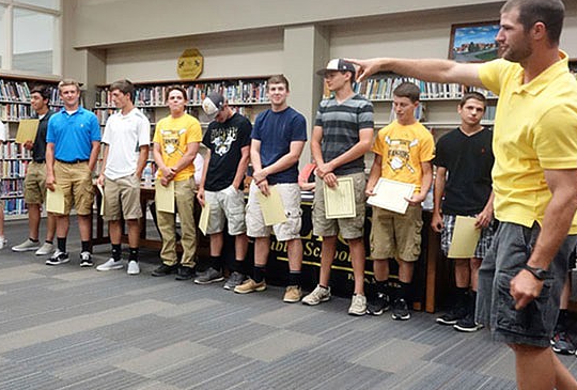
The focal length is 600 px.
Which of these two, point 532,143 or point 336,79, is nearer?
point 532,143

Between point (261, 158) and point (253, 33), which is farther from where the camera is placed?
point (253, 33)

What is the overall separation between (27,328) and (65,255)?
6.57 feet

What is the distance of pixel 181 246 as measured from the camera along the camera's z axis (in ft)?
17.2

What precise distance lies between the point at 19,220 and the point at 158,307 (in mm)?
5343

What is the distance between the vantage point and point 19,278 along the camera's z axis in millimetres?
4632

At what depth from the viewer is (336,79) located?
3.81 m

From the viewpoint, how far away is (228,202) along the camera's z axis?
14.7 ft

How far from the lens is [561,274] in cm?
183

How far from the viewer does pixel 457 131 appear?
375 centimetres

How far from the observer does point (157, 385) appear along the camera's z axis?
2629 mm

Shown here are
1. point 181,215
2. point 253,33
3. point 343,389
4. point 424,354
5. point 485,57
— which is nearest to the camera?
point 343,389

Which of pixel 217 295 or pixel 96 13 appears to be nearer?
pixel 217 295

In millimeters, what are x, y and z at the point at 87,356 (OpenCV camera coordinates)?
(-1007, 806, 2965)

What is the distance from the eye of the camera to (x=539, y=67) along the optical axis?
177cm

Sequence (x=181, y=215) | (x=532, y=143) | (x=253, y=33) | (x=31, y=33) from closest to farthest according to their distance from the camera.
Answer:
(x=532, y=143)
(x=181, y=215)
(x=253, y=33)
(x=31, y=33)

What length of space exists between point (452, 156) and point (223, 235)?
199 centimetres

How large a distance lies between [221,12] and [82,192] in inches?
152

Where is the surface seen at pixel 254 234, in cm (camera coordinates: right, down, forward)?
(-24, 29, 432)

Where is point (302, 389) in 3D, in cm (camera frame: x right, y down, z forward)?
(6, 86, 263)

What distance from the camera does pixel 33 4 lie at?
9332 mm

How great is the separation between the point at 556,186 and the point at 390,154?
225 centimetres

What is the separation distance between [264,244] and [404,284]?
106 cm
